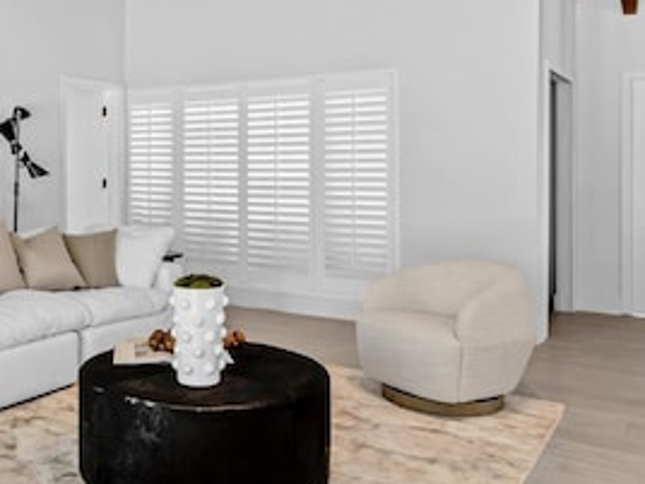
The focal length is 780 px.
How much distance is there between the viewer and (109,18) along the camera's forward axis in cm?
704

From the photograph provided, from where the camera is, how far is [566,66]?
6.94 m

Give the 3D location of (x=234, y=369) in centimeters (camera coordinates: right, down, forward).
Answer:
(-37, 52, 323)

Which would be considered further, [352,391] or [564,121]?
[564,121]

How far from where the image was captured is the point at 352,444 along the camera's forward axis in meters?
3.64

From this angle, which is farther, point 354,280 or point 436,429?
point 354,280

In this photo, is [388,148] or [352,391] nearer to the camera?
[352,391]

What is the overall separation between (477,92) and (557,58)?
93cm

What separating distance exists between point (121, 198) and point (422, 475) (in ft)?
16.1

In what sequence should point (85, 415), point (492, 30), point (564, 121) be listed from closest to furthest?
point (85, 415) < point (492, 30) < point (564, 121)

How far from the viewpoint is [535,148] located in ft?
19.0

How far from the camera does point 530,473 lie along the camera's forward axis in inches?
139

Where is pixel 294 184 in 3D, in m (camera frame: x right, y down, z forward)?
(-0.26, -0.50, 6.66)

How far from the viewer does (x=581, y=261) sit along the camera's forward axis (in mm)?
7497

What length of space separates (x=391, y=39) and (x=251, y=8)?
4.30ft

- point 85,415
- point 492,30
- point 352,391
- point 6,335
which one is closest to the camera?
point 85,415

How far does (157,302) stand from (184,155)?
263 cm

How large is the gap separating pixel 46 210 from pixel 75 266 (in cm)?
204

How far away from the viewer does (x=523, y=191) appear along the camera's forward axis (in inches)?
230

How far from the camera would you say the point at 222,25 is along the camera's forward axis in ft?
22.4

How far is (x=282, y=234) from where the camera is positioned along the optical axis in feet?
22.1

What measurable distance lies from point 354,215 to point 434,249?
668mm

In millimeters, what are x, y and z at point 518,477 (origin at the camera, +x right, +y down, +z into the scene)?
(738, 921, 3450)
